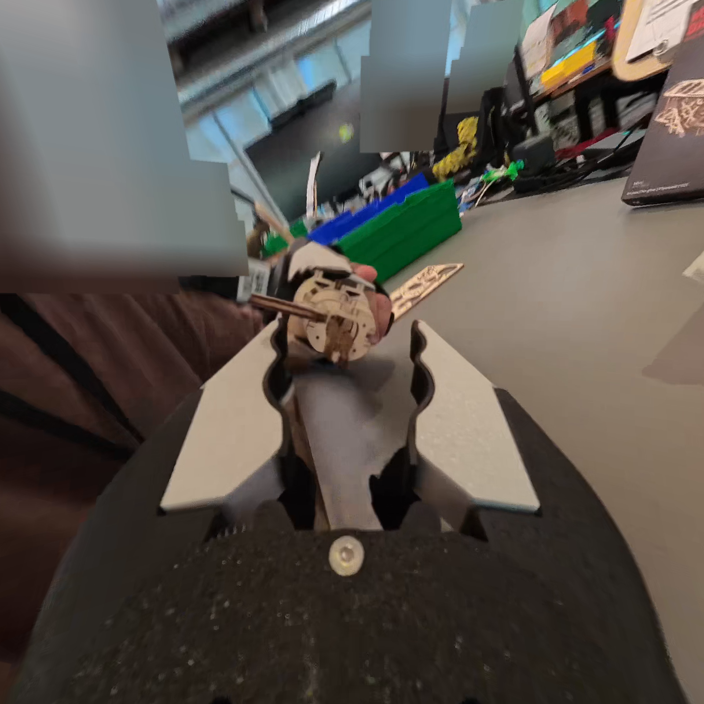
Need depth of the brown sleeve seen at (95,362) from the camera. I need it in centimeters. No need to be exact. 26
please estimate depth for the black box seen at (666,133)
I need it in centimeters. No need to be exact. 31
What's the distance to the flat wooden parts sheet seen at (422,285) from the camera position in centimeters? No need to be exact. 49
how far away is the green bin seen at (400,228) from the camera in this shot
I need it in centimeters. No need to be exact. 60
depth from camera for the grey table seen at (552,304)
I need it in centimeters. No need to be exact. 29
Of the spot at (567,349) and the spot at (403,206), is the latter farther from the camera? yes
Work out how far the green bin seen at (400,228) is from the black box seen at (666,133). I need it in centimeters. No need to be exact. 37
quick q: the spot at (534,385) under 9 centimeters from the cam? no
